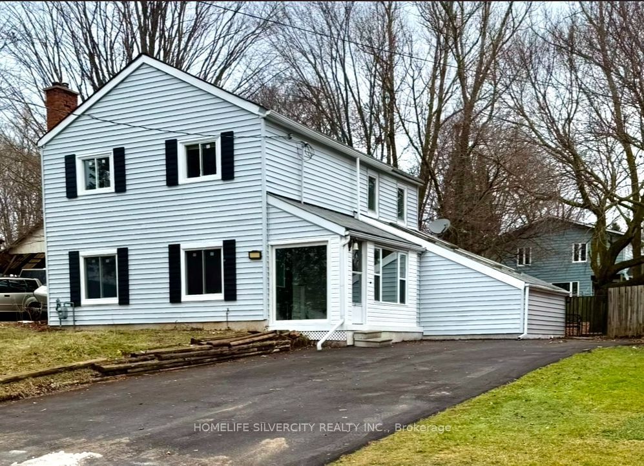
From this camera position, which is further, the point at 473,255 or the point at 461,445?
the point at 473,255

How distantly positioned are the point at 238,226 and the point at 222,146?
2.08 m

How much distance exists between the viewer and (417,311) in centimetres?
1870

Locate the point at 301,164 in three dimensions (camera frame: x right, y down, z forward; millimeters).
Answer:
(-554, -1844, 17094)

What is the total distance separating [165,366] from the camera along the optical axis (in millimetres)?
11445

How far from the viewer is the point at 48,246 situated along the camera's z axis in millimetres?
18406

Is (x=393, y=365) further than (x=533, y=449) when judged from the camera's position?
Yes

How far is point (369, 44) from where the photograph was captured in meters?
30.6

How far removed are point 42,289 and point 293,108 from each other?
52.8 feet

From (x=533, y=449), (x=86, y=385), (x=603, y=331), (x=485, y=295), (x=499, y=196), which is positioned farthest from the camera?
(x=499, y=196)

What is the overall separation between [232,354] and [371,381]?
4130mm

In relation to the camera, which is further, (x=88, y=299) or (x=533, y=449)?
(x=88, y=299)

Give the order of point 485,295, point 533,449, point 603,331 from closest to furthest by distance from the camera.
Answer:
point 533,449 → point 485,295 → point 603,331

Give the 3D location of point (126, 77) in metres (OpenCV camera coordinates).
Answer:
(-5.38, -4.29, 17.53)

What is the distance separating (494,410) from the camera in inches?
280

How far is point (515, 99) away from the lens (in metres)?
20.4

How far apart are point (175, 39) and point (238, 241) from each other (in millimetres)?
18026

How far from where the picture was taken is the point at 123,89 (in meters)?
17.6

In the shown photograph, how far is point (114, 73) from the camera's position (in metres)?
29.8

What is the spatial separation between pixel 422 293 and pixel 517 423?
12.4 m

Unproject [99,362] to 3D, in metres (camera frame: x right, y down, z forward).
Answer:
(-3.77, 2.20, 10.81)

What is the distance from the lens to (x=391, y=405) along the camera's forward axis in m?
7.73

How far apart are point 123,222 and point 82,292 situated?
7.88ft
